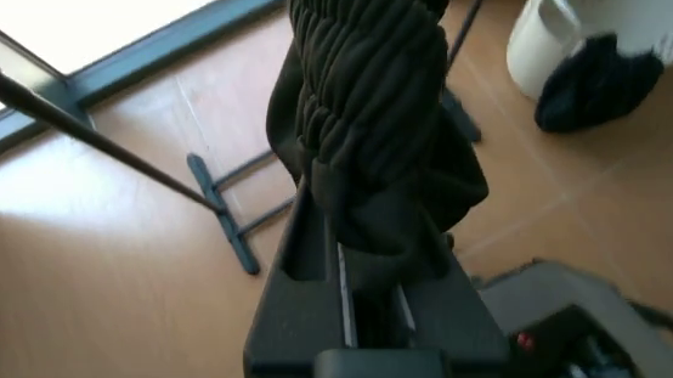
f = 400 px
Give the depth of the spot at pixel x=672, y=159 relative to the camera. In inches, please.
roughly 45.1 in
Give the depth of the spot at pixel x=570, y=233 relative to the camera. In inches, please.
roughly 43.7 in
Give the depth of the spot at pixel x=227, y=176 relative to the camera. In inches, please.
roughly 43.6 in
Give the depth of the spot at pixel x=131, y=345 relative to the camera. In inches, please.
roughly 40.0 in
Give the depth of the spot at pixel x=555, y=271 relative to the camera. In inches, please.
roughly 33.3 in
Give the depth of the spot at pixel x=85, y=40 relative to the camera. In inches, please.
roughly 43.6 in
